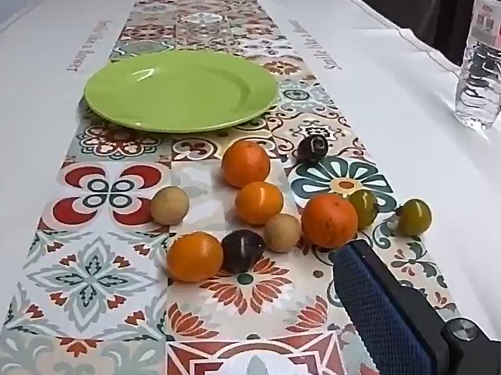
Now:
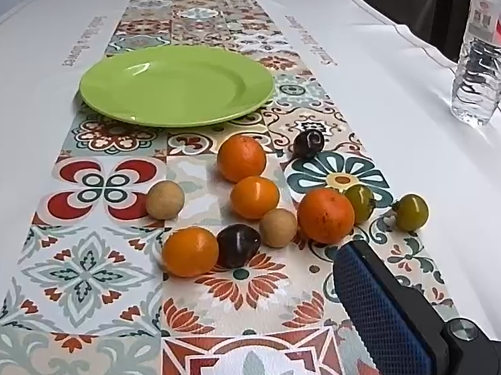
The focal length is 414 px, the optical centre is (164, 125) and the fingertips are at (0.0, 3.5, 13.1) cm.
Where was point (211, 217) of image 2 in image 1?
[216, 222]
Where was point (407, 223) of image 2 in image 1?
[411, 227]
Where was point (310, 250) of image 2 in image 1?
[314, 255]
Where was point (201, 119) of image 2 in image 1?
[205, 124]
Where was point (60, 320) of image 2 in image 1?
[65, 324]
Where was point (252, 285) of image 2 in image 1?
[256, 290]
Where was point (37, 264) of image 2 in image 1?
[42, 269]
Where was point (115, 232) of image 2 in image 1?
[120, 237]
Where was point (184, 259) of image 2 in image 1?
[189, 264]
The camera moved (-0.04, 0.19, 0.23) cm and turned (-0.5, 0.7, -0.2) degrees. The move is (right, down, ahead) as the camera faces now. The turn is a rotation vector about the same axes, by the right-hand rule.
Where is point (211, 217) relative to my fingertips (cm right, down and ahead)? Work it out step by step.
Same point in image 1: (216, 222)
Lens distortion: small
Corrected for the turn = (216, 222) rotated by (0.5, -0.7, 0.2) degrees = (210, 218)
Parallax in x = 210 - 211 = -1 px, too small to triangulate
Depth ≈ 29.6 cm
Right of the camera ≈ 3.5 cm
Down from the camera ≈ 6.7 cm
Offset = (right, down, depth) - fingertips = (3.5, 6.7, 29.6) - (0.0, 3.5, 13.1) = (3.5, 3.2, 16.5) cm
If I closed now, would that point be between the fingertips? no
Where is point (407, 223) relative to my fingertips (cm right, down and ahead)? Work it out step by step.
Same point in image 1: (411, 227)
Lens distortion: too large to triangulate
Depth ≈ 25.9 cm
Right of the camera ≈ 17.9 cm
Down from the camera ≈ 7.2 cm
Offset = (right, down, depth) - fingertips = (17.9, 7.2, 25.9) - (0.0, 3.5, 13.1) = (17.9, 3.7, 12.8) cm
If I closed now, would that point be between the fingertips? no
